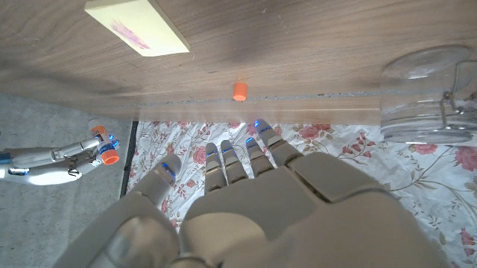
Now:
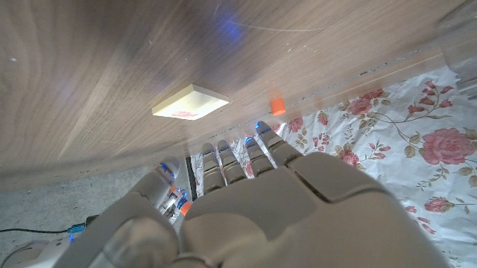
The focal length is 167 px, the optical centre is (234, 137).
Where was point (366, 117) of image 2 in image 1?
[311, 143]
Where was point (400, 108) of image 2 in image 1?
[337, 145]
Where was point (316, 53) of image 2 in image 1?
[288, 36]
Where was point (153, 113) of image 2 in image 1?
[86, 9]
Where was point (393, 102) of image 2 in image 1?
[334, 139]
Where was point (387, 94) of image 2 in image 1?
[332, 131]
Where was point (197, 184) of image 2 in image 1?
[136, 153]
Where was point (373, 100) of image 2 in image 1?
[321, 132]
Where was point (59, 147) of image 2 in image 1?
out of view
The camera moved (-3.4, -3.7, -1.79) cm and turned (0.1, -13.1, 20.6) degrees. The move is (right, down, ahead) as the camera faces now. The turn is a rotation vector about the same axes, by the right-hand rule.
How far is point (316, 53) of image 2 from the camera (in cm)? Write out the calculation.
In image 1: (288, 36)
Lens distortion: small, but non-square pixels can throw off triangulation
Depth ≈ 19.1 cm
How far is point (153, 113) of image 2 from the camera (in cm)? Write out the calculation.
In image 1: (86, 9)
Lens distortion: small, but non-square pixels can throw off triangulation
Depth ≈ 22.2 cm
